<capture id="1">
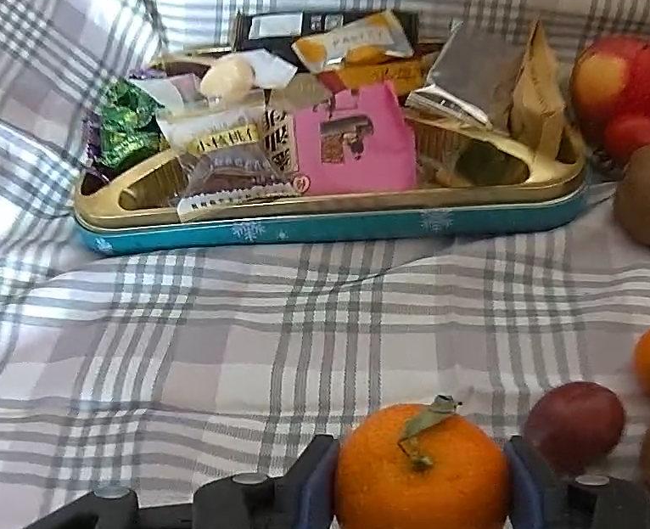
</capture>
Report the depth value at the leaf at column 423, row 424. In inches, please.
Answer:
5.0 inches
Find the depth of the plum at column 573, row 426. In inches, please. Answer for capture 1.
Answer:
8.6 inches
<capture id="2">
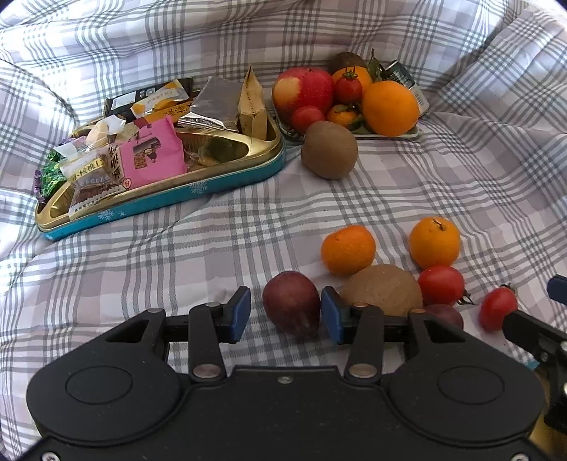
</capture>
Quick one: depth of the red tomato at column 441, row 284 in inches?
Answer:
6.3 inches
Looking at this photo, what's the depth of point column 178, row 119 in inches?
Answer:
9.4 inches
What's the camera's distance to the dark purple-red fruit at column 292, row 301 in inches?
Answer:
5.5 inches
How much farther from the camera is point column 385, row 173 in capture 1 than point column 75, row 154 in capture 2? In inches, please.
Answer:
4.6 inches
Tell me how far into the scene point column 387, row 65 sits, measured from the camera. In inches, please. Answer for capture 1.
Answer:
15.6 inches
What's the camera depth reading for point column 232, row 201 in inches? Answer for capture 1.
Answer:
13.0 inches
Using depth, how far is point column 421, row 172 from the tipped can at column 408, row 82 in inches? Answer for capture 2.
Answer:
7.3 inches
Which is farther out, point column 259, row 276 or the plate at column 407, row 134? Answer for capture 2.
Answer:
the plate at column 407, row 134
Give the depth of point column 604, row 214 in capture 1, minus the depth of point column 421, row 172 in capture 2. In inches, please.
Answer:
2.8 inches
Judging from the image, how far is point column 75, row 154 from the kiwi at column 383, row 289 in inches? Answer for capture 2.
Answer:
13.0 inches
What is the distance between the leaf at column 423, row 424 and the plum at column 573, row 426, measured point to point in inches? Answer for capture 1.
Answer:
4.7 inches
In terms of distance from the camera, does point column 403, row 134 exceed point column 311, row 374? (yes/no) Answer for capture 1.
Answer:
yes
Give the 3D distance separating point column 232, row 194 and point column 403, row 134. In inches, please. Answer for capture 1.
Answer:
3.9 inches
